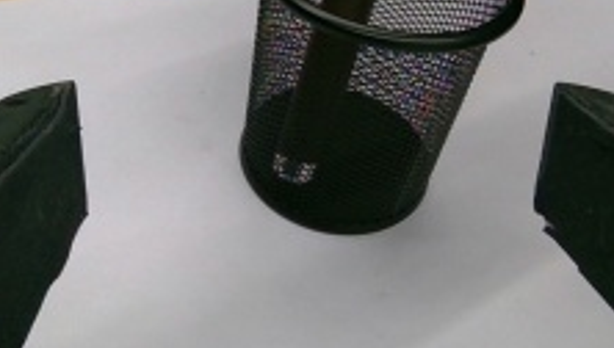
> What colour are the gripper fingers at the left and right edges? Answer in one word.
Black
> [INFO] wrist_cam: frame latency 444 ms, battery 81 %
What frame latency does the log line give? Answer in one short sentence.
The frame latency is 444 ms.
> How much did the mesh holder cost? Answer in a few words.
Can't tell from the photo.
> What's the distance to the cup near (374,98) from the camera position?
7.5in
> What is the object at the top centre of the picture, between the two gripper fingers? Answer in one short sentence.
It is a mesh pen holder.
